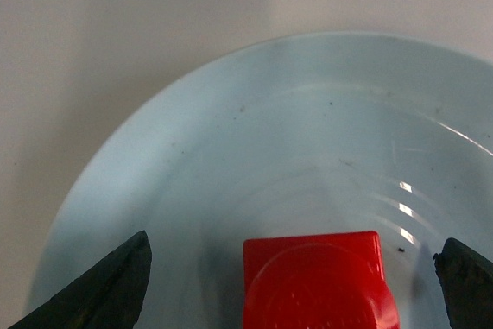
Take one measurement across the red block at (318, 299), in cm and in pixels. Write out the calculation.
Real span ≈ 3.0 cm
Edge pixels: (244, 299), (393, 299)
Apparent span = 393 − 244 = 149 px
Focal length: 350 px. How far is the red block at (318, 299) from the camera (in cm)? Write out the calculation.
Distance = focal length × real span ÷ apparent span = 350 × 3.0 ÷ 149 = 7.0 cm
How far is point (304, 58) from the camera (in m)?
0.12
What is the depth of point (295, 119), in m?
0.12
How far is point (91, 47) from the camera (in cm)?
14.2
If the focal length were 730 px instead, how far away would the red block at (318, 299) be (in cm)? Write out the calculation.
Distance = focal length × real span ÷ apparent span = 730 × 3.0 ÷ 149 = 14.7 cm
